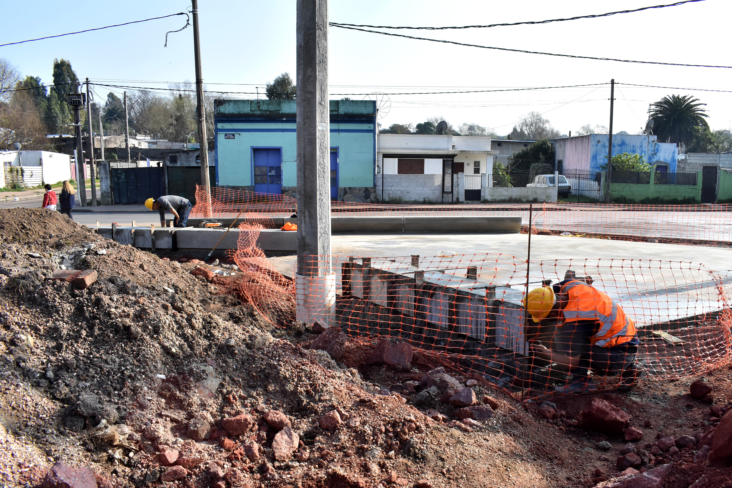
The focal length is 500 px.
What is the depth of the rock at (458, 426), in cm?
356.6
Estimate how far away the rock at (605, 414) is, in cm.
380.1
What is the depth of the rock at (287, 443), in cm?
317.4
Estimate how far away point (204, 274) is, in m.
7.504
